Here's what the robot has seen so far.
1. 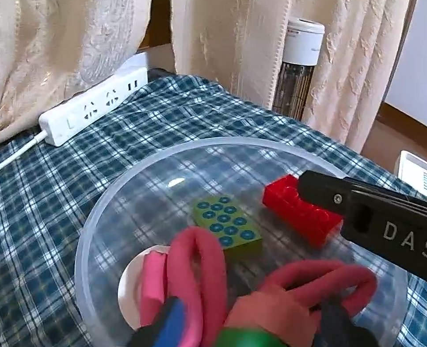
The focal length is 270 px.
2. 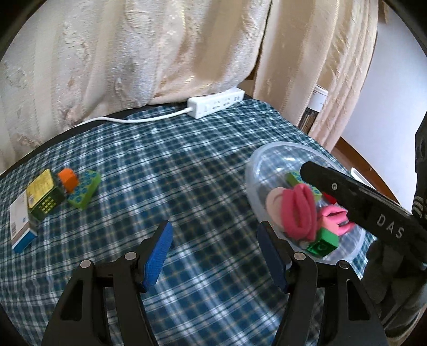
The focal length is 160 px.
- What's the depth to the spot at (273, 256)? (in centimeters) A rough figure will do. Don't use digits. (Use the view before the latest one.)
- nineteen centimetres
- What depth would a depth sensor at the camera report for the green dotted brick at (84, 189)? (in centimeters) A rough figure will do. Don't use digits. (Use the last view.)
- eighteen centimetres
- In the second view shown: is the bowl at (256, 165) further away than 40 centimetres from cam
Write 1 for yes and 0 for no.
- 0
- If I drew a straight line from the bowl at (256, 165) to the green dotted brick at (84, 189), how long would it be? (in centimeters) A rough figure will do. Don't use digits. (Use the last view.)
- twenty-five centimetres
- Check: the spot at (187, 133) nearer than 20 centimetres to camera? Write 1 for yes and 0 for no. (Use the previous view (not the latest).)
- 0
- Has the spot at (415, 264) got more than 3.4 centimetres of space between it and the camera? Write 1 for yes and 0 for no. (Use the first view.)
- 1
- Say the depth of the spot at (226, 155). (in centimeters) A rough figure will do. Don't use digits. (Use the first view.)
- twenty-eight centimetres
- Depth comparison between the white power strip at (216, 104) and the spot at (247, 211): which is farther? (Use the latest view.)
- the white power strip at (216, 104)
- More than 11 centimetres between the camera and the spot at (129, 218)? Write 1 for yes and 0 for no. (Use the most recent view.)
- 1
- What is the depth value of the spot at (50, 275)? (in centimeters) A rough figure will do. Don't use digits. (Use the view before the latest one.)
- eighteen centimetres
